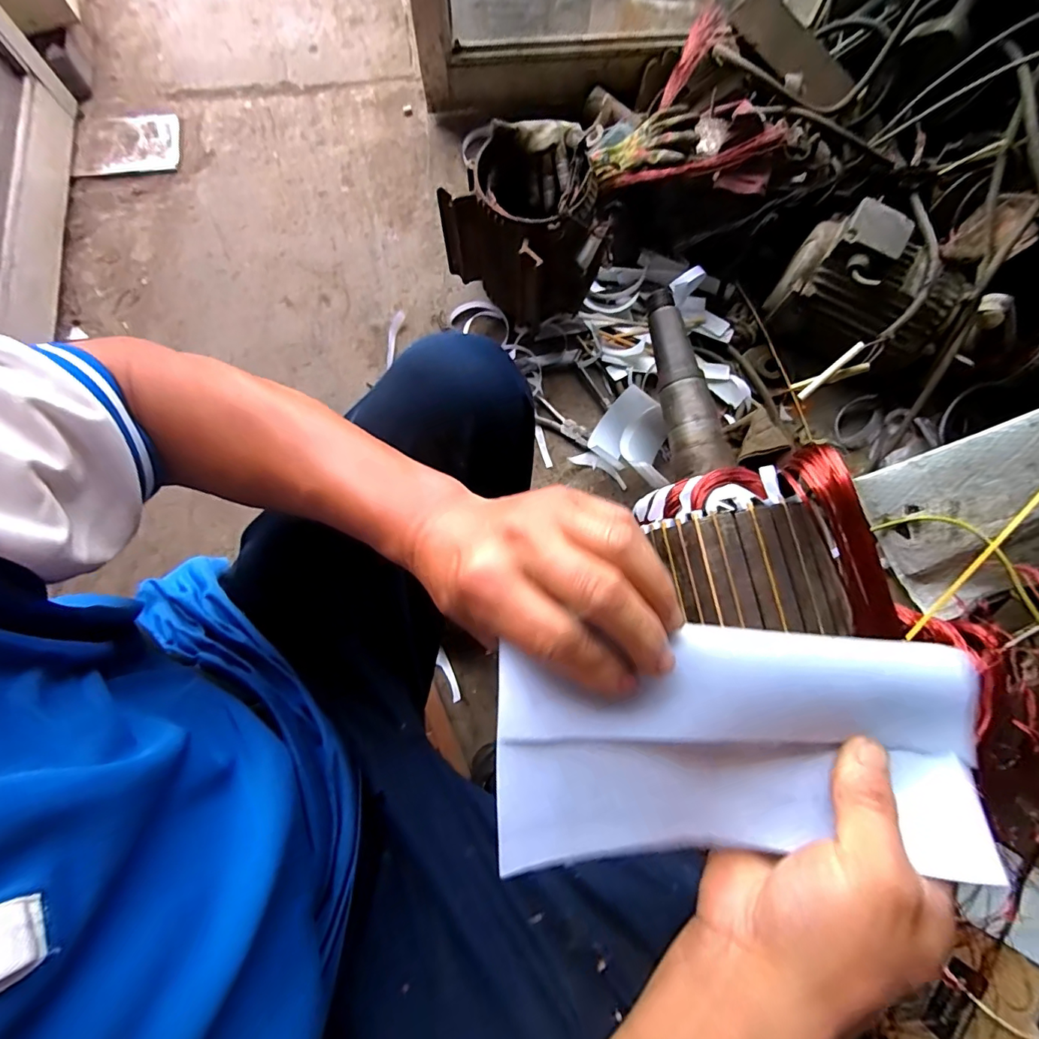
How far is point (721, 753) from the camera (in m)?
0.209
